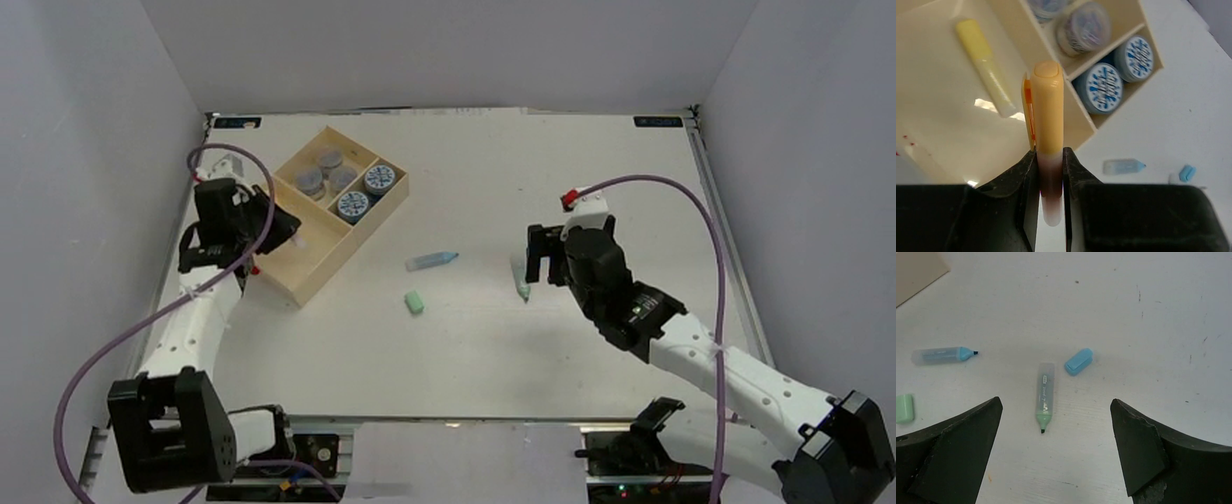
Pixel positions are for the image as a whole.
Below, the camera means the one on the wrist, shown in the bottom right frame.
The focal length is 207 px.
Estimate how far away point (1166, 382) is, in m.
0.311
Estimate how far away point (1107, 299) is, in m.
0.351
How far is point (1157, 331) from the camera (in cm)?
33.3
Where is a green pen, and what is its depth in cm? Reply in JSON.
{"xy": [1045, 396], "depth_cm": 29.7}
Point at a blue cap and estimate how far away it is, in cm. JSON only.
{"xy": [1079, 361], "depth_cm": 30.6}
